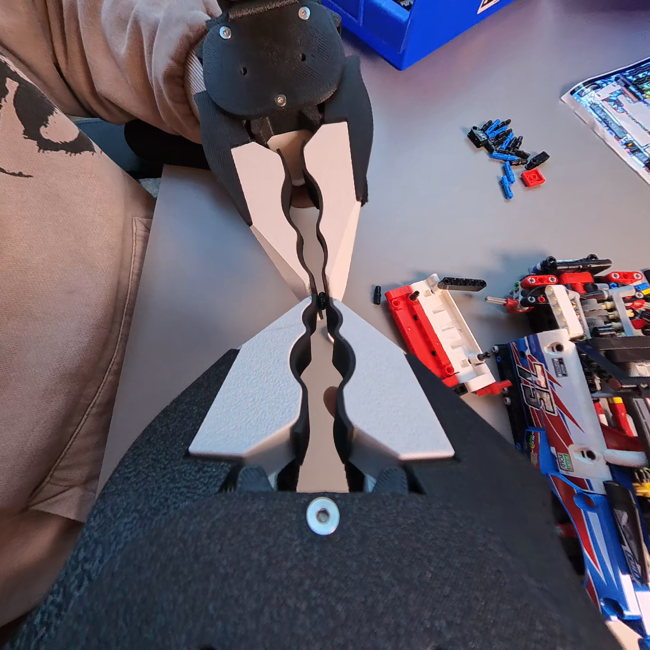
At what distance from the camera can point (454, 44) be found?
32.4 centimetres

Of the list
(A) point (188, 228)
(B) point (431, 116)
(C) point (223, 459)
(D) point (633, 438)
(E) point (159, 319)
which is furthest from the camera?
(B) point (431, 116)

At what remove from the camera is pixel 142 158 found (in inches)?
11.10

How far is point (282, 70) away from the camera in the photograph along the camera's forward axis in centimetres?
13.8

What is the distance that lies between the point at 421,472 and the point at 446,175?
0.974ft

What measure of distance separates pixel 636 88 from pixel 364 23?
301mm

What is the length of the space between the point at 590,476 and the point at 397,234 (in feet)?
0.708

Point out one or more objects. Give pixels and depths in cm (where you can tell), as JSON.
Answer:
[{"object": "booklet", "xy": [615, 105], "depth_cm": 28.4}, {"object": "red plate", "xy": [533, 177], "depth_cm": 26.5}, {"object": "small black pin", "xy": [321, 300]}, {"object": "loose black pin", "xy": [377, 294], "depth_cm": 23.4}, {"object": "blue bin", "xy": [404, 31], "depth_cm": 26.9}]

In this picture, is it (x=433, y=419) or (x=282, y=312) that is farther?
(x=282, y=312)

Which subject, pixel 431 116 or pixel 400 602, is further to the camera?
pixel 431 116

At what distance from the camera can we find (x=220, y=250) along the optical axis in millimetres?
255

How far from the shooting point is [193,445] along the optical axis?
0.214 ft

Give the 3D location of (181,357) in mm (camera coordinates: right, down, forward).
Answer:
(-119, 27, 227)

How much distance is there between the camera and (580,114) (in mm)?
289

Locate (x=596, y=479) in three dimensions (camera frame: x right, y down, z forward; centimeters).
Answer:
(15.6, 8.9, 15.7)

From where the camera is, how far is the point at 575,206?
259 mm

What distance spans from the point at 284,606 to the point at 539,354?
213mm

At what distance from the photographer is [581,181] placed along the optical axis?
26.7 cm
